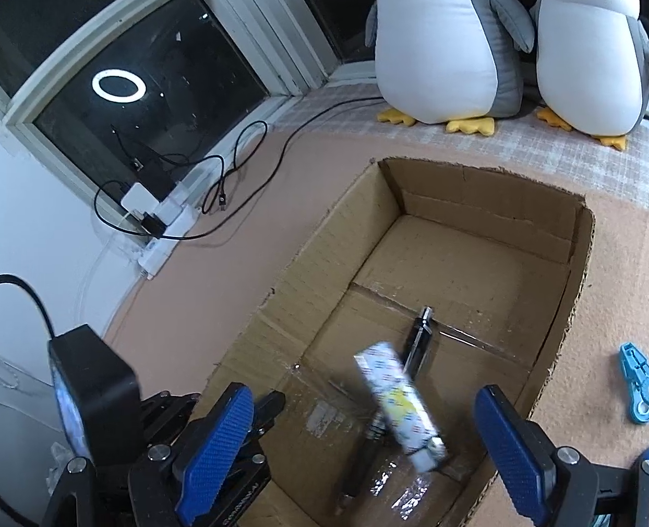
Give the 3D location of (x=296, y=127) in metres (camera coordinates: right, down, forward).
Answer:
(-0.052, -0.230, 0.509)

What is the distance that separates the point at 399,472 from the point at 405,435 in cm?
3.2

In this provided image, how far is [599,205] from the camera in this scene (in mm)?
191

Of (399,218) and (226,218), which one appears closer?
(399,218)

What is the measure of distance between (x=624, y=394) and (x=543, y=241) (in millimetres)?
119

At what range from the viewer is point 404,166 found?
235 millimetres

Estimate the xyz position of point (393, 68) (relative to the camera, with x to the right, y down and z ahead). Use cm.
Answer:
(7.0, -22.5, 31.3)

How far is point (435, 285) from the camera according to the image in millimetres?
222

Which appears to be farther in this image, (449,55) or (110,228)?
(110,228)

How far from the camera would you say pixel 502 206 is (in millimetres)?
195

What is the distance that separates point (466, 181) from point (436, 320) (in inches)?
3.91

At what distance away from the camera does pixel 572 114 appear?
22.4cm

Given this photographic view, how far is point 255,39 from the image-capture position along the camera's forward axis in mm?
494

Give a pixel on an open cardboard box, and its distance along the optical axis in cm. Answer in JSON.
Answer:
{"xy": [487, 194], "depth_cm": 19.7}

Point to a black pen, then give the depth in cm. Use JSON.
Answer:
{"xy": [419, 340], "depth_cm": 19.7}

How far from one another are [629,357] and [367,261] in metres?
0.210

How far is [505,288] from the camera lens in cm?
19.4

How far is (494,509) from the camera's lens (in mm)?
125
